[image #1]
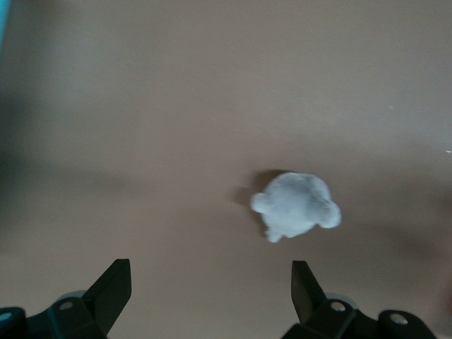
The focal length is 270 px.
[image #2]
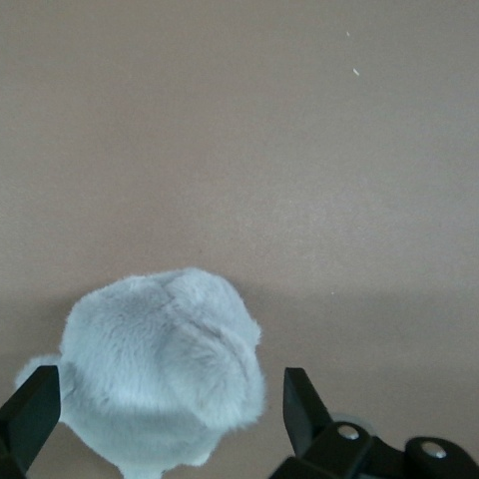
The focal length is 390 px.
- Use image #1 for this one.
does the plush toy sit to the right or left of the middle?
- right
